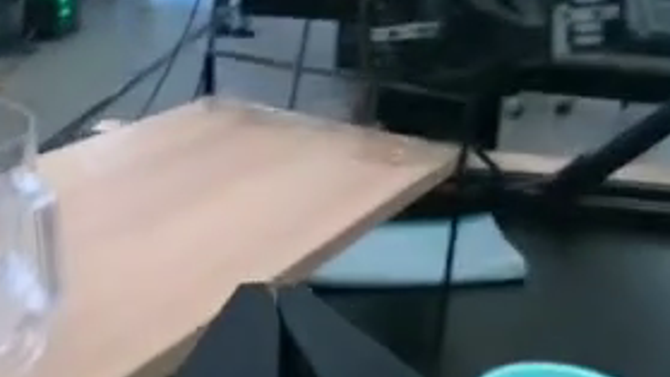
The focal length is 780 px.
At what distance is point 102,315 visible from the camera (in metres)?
0.298

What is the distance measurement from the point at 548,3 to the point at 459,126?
11.1 cm

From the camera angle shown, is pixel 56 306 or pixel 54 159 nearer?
pixel 56 306

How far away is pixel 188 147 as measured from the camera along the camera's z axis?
1.570ft

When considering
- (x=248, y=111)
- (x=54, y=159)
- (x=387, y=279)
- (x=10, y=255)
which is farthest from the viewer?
(x=387, y=279)

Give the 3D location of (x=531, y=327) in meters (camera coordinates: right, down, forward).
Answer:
(0.136, 0.099, 0.581)

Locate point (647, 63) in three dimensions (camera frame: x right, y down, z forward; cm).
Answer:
(40.0, -16.3, 109.5)

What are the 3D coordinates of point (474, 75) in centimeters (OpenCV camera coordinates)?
(9.0, -7.6, 54.5)

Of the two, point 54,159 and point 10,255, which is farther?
point 54,159

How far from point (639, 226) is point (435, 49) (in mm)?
311

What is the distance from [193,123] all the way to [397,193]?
0.164 m

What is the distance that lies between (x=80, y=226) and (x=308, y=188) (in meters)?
0.126

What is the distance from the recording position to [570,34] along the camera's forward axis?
1.930 ft

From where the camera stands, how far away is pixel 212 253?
354 mm

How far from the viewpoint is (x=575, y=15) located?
0.587 m

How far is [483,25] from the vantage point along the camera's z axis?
532 mm

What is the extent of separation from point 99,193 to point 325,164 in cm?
13.3

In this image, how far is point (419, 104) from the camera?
55.4 centimetres

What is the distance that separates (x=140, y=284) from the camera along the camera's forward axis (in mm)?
322

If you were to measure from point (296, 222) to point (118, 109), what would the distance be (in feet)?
11.243

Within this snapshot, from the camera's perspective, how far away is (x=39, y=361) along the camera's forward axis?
26.9cm

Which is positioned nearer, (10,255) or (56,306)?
(10,255)

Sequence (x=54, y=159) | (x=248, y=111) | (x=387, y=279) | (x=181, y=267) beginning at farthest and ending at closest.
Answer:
1. (x=387, y=279)
2. (x=248, y=111)
3. (x=54, y=159)
4. (x=181, y=267)
